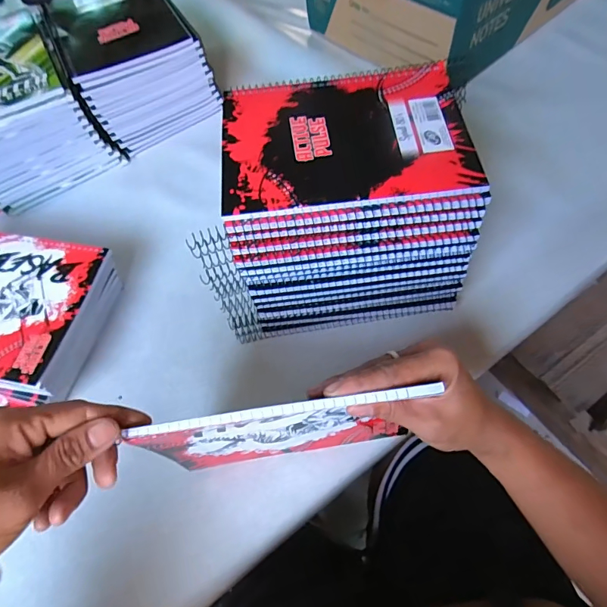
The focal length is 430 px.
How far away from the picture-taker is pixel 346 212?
0.32 metres

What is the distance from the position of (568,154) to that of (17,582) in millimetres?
718

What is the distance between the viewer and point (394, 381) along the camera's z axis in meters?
0.27

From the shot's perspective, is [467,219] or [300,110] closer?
[467,219]

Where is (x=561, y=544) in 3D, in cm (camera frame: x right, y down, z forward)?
(17.5, 16.3, 29.2)

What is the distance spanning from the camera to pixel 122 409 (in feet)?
0.87

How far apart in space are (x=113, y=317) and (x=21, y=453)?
0.25m

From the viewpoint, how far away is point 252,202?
0.32 m

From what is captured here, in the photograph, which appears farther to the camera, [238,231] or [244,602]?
[244,602]

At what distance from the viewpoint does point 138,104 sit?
544 mm

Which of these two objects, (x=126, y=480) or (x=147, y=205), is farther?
(x=147, y=205)

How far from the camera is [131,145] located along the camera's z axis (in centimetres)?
57.3

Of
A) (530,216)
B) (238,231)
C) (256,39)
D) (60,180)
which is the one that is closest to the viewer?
(238,231)

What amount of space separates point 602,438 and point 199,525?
100.1 centimetres

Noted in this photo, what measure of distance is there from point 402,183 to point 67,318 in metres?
0.32

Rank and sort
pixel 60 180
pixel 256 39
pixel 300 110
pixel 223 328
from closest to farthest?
pixel 300 110
pixel 223 328
pixel 60 180
pixel 256 39

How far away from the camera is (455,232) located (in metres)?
0.34

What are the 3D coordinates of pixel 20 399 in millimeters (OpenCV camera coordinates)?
(-258, 88, 393)

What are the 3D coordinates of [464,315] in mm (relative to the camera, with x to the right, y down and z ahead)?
(159, 12, 426)

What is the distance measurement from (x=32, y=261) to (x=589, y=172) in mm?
623

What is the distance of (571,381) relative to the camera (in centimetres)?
102.7

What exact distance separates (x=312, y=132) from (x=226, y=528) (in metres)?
0.34

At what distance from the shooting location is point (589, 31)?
24.75 inches
